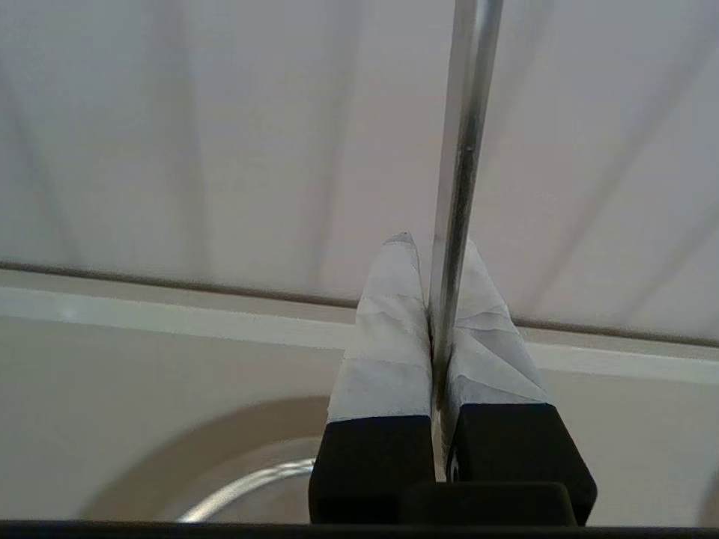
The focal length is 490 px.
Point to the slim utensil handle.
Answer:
(459,150)

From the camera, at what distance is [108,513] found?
26.5cm

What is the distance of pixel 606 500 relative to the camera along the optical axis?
0.314 m

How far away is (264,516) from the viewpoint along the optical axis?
278 mm

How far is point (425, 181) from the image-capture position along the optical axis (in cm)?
28.2

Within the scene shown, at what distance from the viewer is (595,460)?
333mm
